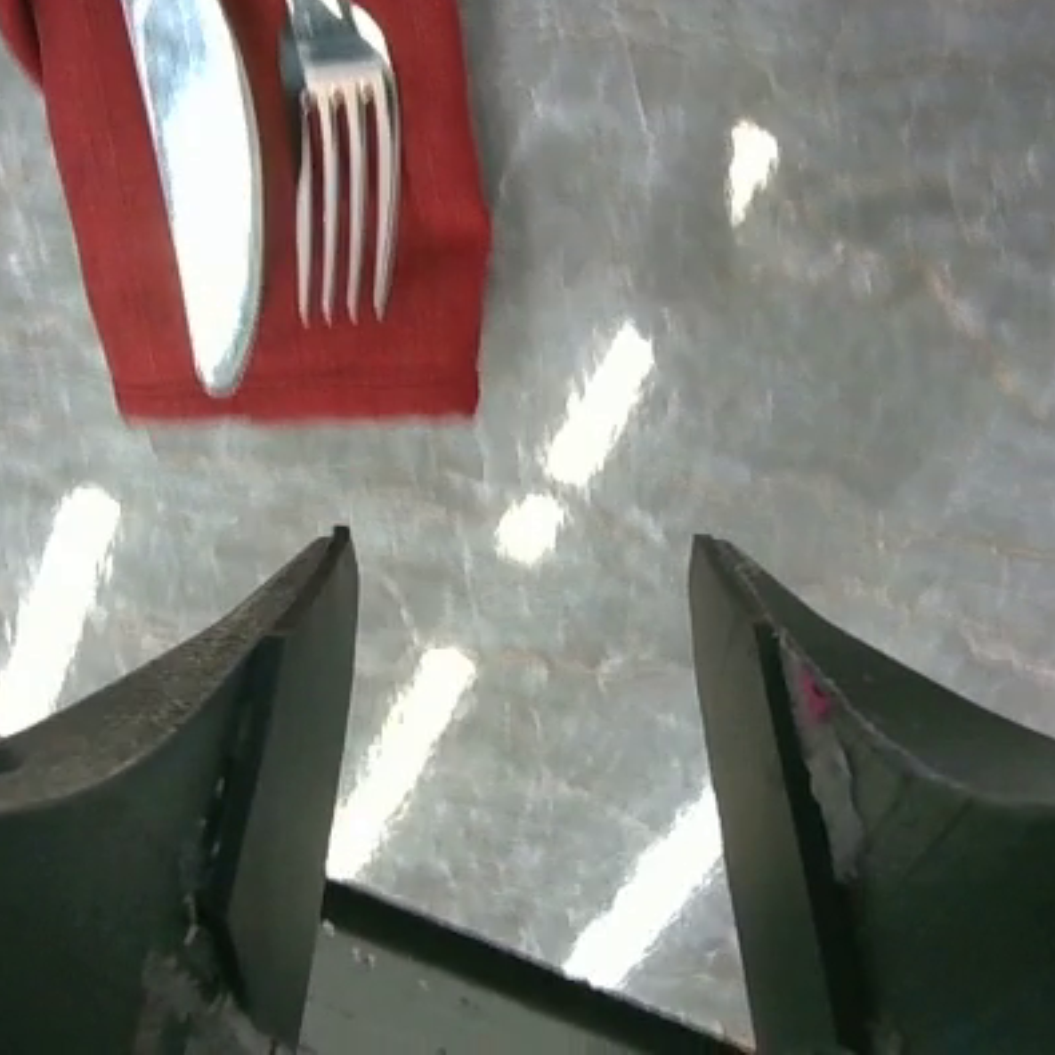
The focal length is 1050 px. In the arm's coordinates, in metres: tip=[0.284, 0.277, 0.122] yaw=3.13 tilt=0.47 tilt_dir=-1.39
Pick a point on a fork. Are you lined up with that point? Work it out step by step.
Fork: at (337, 68)
Going straight down, the gripper lands at: (569, 323)
Gap right in the image ≈ -0.046 m
Gap up in the image ≈ 0.059 m
Image right, in the arm's axes = (cos(yaw), sin(yaw)) = (cos(3.13), sin(3.13)) = (-1.000, 0.012)
Image up, in the arm's axes = (-sin(yaw), cos(yaw)) = (-0.012, -1.000)
Move = gap right × image right + gap up × image up = -0.046 × (-1.000, 0.012) + 0.059 × (-0.012, -1.000) = (0.045, -0.060) m
Goal = tip + move = (0.284, 0.277) + (0.045, -0.060) = (0.329, 0.217) m
Length of the move = √(0.045² + (-0.060)²) = 0.075 m
Lined up (within 0.02 m)? 0.075 ≥ 0.02, so no
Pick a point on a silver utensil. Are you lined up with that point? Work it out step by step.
Silver utensil: at (188, 65)
Going straight down, the gripper lands at: (569, 323)
Gap right in the image ≈ -0.075 m
Gap up in the image ≈ 0.061 m
Image right, in the arm's axes = (cos(yaw), sin(yaw)) = (cos(3.13), sin(3.13)) = (-1.000, 0.012)
Image up, in the arm's axes = (-sin(yaw), cos(yaw)) = (-0.012, -1.000)
Move = gap right × image right + gap up × image up = -0.075 × (-1.000, 0.012) + 0.061 × (-0.012, -1.000) = (0.074, -0.062) m
Goal = tip + move = (0.284, 0.277) + (0.074, -0.062) = (0.358, 0.215) m
Length of the move = √(0.074² + (-0.062)²) = 0.097 m
Lined up (within 0.02 m)? 0.097 ≥ 0.02, so no
